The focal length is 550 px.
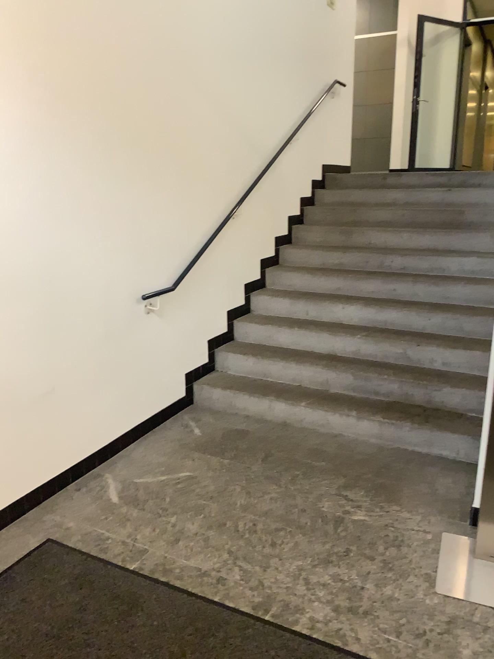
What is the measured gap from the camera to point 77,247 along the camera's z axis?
2.73m

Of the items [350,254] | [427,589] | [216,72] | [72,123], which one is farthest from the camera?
[350,254]

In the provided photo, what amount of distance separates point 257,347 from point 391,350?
0.97 metres

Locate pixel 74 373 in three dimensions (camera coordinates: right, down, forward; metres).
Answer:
(-0.88, 0.26, 2.82)

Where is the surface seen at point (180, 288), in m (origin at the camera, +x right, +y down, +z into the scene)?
(-0.43, -0.22, 3.60)

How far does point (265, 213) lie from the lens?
15.5ft

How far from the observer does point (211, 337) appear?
4117 mm

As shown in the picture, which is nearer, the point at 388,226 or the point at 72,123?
the point at 72,123

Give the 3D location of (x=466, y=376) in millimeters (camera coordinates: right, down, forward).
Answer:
(1390, 339, 3471)

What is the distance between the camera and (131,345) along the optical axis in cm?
322

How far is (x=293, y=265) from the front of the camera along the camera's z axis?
15.5ft

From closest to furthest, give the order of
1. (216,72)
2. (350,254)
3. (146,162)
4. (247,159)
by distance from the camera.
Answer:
(146,162) < (216,72) < (247,159) < (350,254)

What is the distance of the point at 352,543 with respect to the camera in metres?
2.37

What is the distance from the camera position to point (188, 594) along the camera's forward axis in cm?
207

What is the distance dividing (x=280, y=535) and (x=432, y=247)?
3023 mm

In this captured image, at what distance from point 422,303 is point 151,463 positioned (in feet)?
7.48

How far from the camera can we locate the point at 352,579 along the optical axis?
2150mm

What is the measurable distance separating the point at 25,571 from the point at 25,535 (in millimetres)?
247

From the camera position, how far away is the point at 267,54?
4.47 metres

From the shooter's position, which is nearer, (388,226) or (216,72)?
(216,72)

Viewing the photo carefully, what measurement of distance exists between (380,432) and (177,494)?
4.22ft

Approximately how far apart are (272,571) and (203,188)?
248cm

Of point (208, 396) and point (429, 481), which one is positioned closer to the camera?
point (429, 481)
